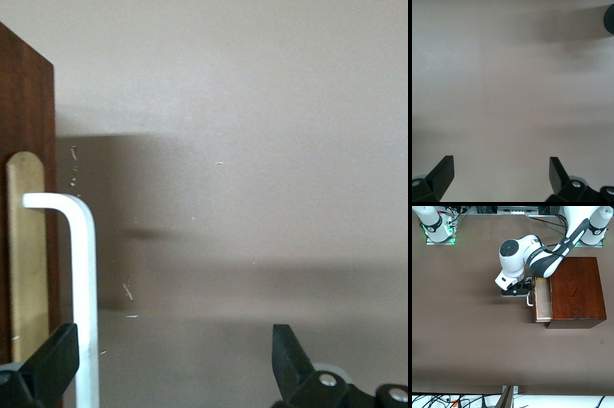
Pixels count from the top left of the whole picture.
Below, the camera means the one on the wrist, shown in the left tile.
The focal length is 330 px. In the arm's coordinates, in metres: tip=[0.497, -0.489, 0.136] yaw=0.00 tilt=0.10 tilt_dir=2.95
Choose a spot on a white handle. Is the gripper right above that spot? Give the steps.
White handle: pixel (83, 281)
Where the gripper would land: (202, 264)
Gap right in the picture: about -0.044 m
Gap up in the picture: about 0.027 m, ignoring height (the point only appears below the landing spot because of the viewpoint)
Picture right, in the arm's axes = (cos(yaw), sin(yaw)) = (cos(0.00), sin(0.00)) = (1.000, 0.000)
Picture up, in the arm's axes = (-sin(yaw), cos(yaw)) = (0.000, 1.000)
Move = gap right * picture right + gap up * picture up = -0.044 * (1.000, 0.000) + 0.027 * (0.000, 1.000) = (-0.044, 0.027) m
New position = tip + move = (0.497, -0.489) + (-0.044, 0.027) = (0.453, -0.462) m
Length of the move = sqrt((-0.044)^2 + 0.027^2) = 0.052 m
Lined up (within 0.02 m)? 0.052 >= 0.02, so no
